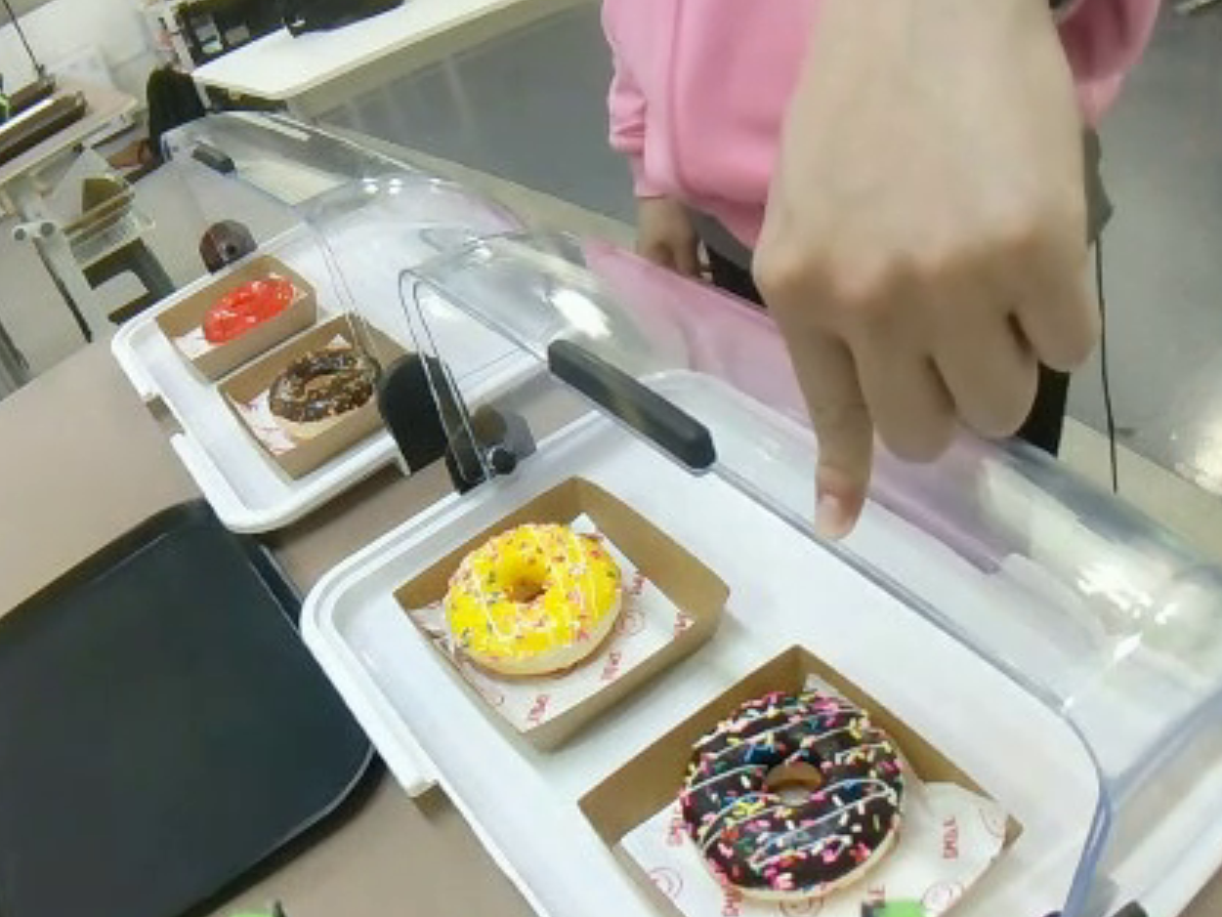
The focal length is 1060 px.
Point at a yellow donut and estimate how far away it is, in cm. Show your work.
Pixel: (537, 596)
Opposite edges: (446, 600), (619, 600)
Span in pixels = 619 - 446 = 173 px
Actual span ≈ 9.2 cm
Distance = focal length · actual span / span in pixels = 1060 · 9.2 / 173 = 56.4 cm
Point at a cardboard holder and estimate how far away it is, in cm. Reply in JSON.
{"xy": [693, 587], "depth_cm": 53.8}
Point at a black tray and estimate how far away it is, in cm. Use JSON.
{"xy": [145, 733], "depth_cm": 61.1}
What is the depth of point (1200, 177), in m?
2.228
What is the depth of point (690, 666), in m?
0.525
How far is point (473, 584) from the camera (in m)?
0.559
